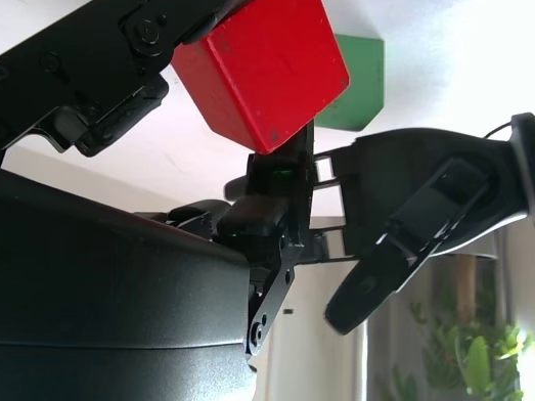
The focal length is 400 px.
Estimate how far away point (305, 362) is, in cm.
154.0
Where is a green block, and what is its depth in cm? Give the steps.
Position in the image: (352, 112)
Edges: (347, 129), (358, 36)
Apparent size = sqrt((358 - 347)^2 + (129 - 36)^2) = 94 px
True size: about 6.5 cm
Depth = focal length * true size / apparent size = 400 * 6.5 / 94 = 27.7 cm
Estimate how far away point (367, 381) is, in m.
1.850
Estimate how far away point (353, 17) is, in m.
0.250
